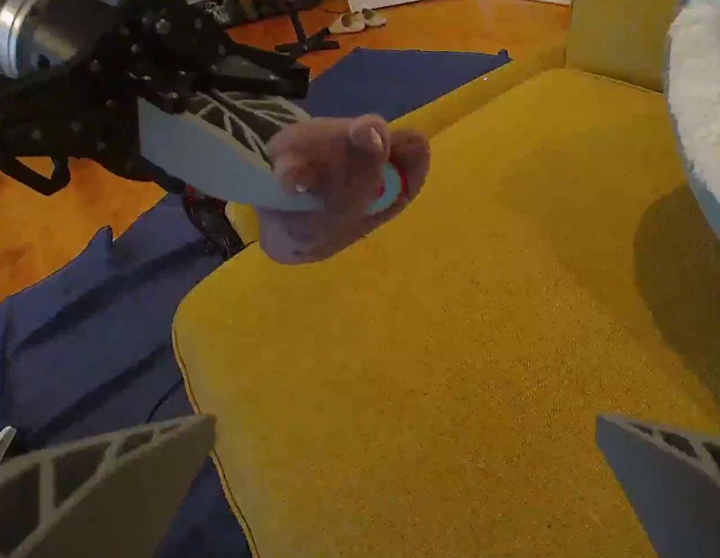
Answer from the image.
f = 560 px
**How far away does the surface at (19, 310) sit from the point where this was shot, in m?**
Estimated at 2.071 m.

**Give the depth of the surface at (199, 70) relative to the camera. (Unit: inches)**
8.7 in.

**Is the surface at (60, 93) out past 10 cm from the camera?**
Yes

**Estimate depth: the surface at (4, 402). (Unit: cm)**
Approximately 169.8 cm.

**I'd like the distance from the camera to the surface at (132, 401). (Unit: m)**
Estimated at 1.558 m.

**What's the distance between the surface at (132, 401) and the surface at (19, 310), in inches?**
Around 34.0 in.

